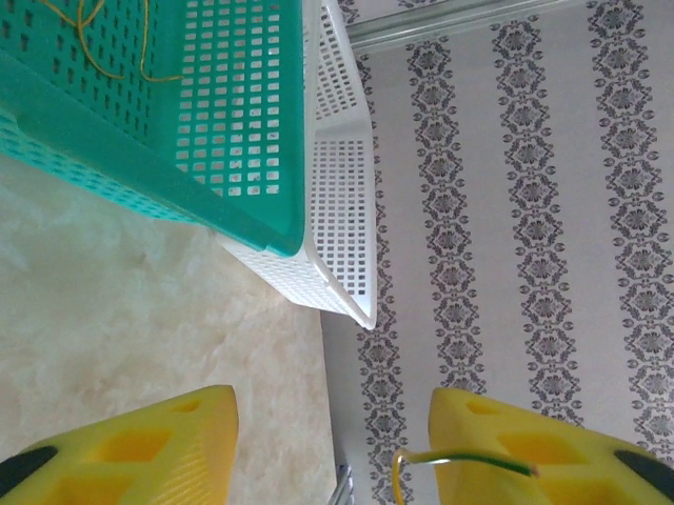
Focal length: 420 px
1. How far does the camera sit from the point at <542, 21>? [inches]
I'd estimate 24.8 inches.
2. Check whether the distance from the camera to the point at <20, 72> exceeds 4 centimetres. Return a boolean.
True
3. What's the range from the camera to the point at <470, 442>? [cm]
Roughly 7.0 centimetres from the viewpoint.
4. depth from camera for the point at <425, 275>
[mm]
It's 681 millimetres away.
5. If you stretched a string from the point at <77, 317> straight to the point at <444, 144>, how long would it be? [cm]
It comes to 59.3 centimetres.
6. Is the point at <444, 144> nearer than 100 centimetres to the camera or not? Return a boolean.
True
